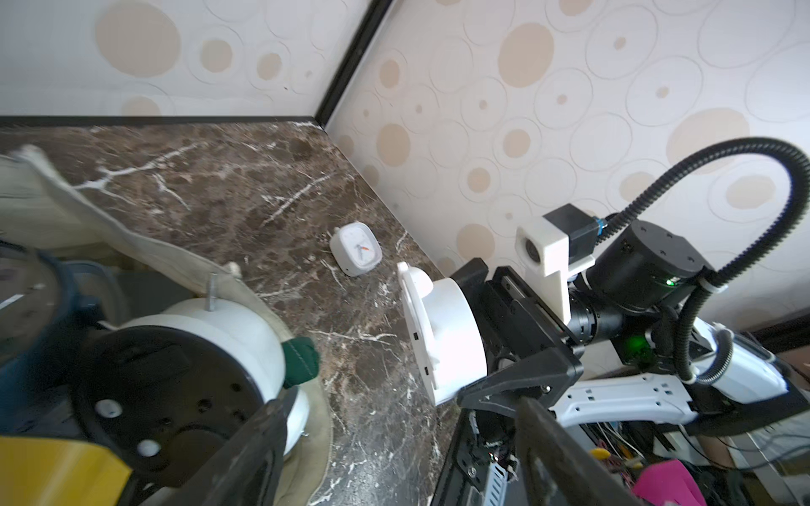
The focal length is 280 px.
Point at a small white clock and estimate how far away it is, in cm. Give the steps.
Location: (355, 248)
Edge pixels: (344, 226), (367, 271)
Span in pixels = √((367 − 344)² + (271 − 226)²) = 51 px
Actual span ≈ 9.3 cm
Depth = focal length × actual span / span in pixels = 280 × 9.3 / 51 = 51.1 cm
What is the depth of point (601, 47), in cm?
52.2
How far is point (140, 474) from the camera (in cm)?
19.0
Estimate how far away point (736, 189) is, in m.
0.504
